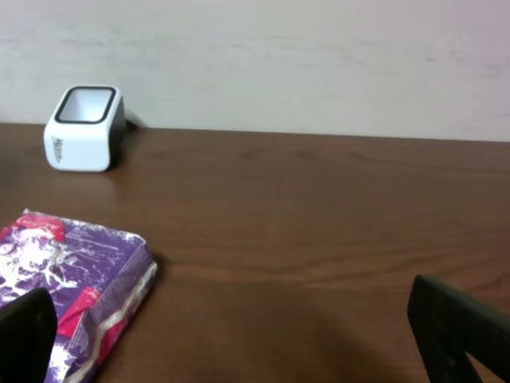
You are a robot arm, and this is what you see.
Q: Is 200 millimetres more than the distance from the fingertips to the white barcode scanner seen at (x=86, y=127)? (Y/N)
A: N
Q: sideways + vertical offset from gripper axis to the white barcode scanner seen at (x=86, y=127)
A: 183 millimetres left, then 50 millimetres down
